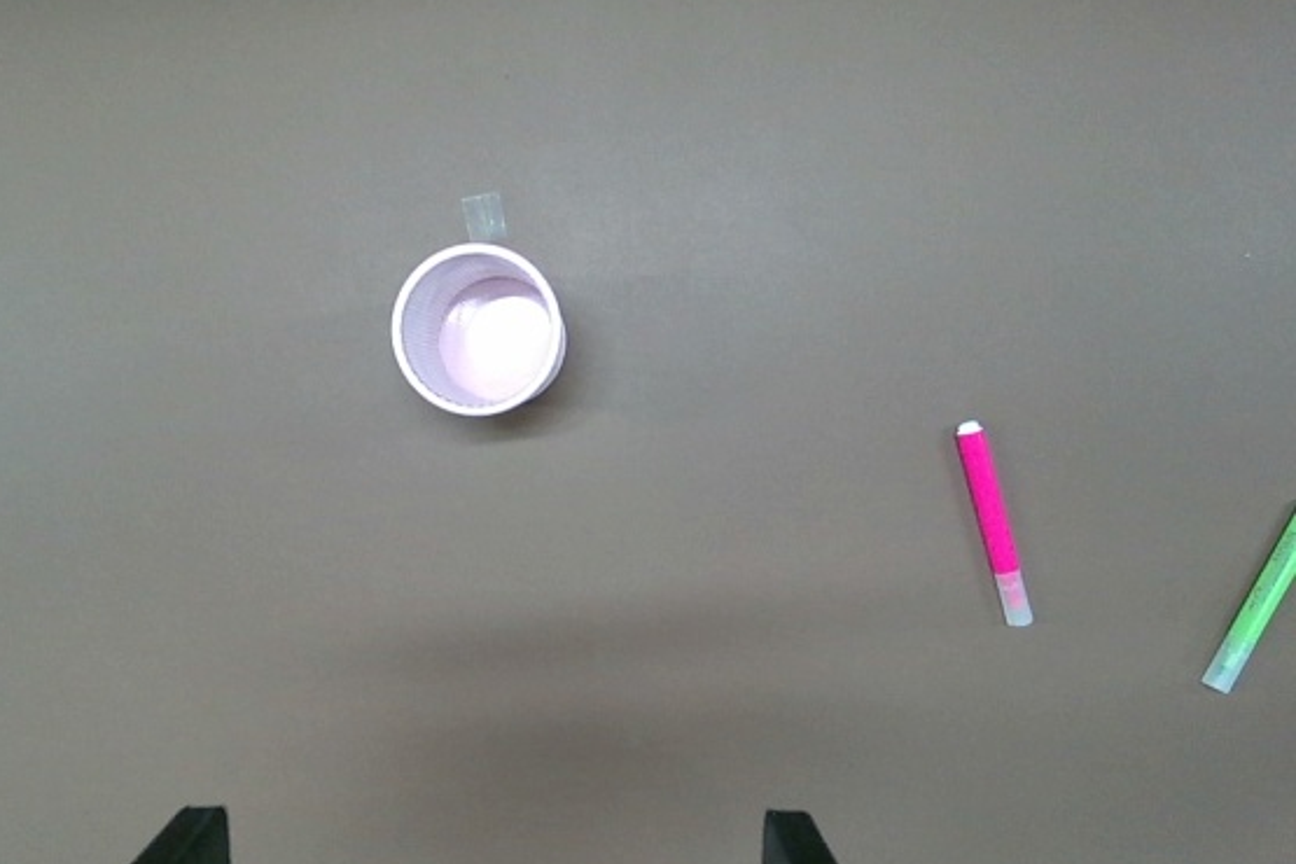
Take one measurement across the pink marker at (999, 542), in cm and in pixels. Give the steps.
Physical size ≈ 13.4 cm
Endpoints: (966, 421), (1022, 624)
Apparent size = √((1022 − 966)² + (624 − 421)²) = 211 px
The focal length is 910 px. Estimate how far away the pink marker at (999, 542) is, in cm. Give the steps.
Distance from the camera = focal length × physical size / apparent size = 910 × 13.4 / 211 = 57.8 cm
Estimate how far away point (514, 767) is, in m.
0.598
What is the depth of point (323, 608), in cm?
59.5
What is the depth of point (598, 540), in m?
0.580
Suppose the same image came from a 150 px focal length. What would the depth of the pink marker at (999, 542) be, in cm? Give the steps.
Distance from the camera = focal length × physical size / apparent size = 150 × 13.4 / 211 = 9.5 cm
